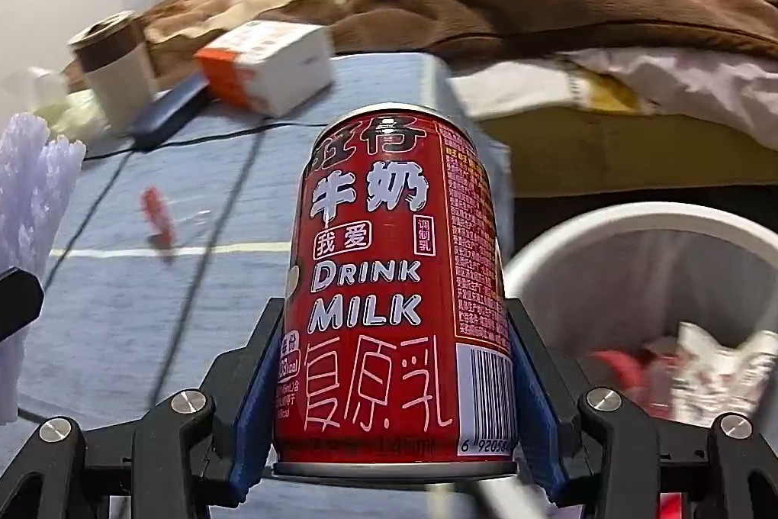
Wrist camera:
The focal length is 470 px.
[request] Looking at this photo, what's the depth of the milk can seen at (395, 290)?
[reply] Looks like 8.6 cm.
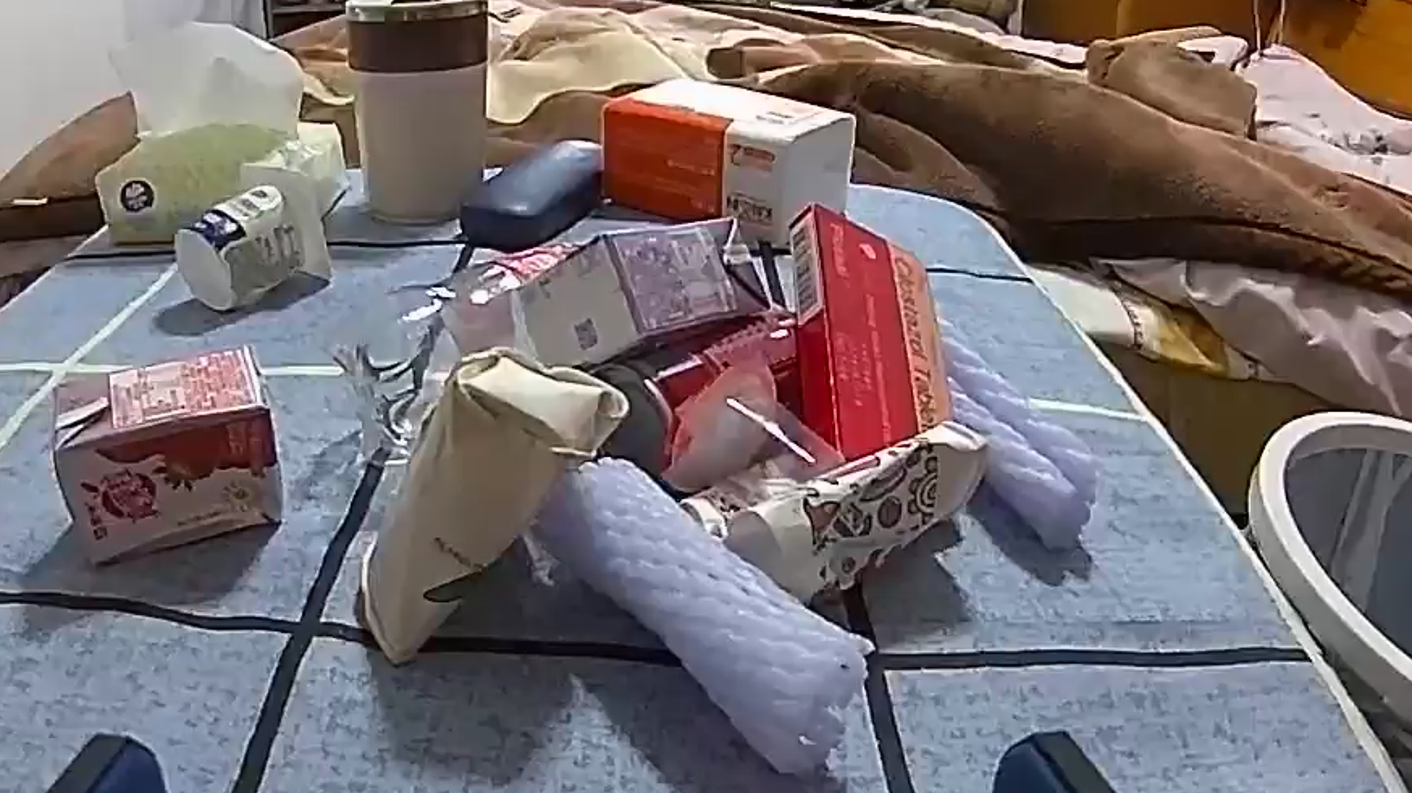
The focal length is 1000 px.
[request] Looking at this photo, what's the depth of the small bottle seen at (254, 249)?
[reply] Looks like 46.3 cm.
